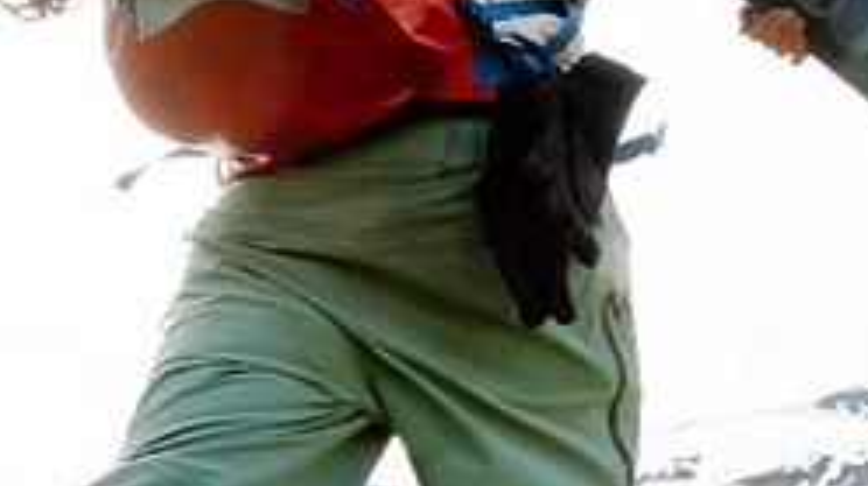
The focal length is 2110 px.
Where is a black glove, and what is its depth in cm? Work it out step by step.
Position in the image: (551, 180)
Endpoints: (523, 319), (586, 54)
Apparent span = √((586 - 523)² + (319 - 54)²) = 272 px
Real span ≈ 25.2 cm
Distance = focal length × real span / apparent span = 2110 × 25.2 / 272 = 195.5 cm
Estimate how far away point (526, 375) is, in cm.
208.5
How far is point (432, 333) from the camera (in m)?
2.008
